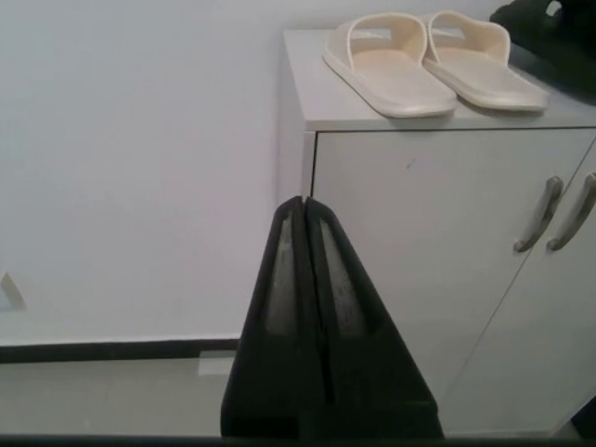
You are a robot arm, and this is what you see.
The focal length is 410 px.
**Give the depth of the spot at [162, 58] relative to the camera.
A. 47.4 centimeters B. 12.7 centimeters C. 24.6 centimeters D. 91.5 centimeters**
A

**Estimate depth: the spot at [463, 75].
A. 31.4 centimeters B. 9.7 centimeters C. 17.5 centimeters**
A

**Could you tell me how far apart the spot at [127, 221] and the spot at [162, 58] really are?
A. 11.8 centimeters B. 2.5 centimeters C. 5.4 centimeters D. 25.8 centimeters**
D

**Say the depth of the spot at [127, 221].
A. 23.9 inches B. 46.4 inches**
A

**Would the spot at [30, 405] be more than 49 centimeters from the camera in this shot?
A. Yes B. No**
A

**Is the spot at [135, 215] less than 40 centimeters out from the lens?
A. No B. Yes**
A

